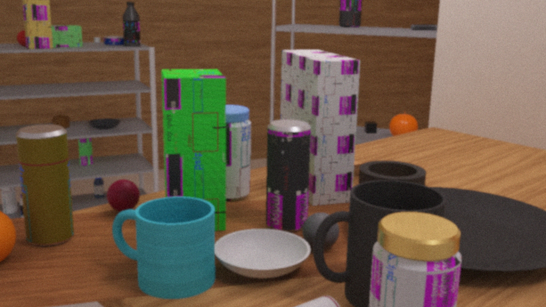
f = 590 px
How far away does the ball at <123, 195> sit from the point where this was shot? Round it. 30 in.
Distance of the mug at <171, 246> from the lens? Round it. 22 in.
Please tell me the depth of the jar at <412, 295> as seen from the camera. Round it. 15 in.
